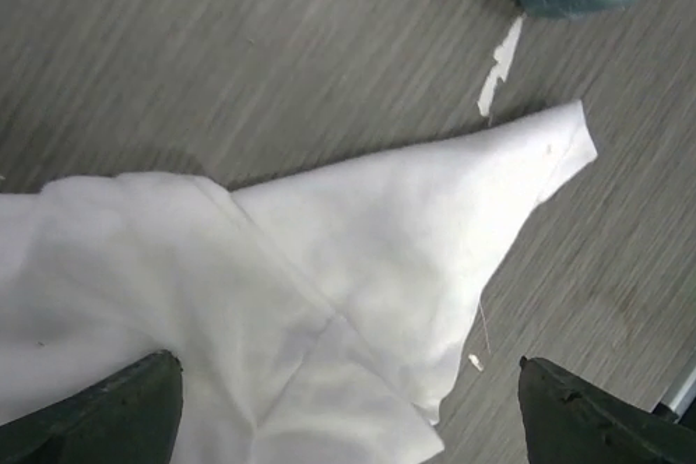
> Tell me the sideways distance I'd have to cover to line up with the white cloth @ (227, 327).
3.0 centimeters left
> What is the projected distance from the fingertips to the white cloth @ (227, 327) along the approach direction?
0.6 centimeters
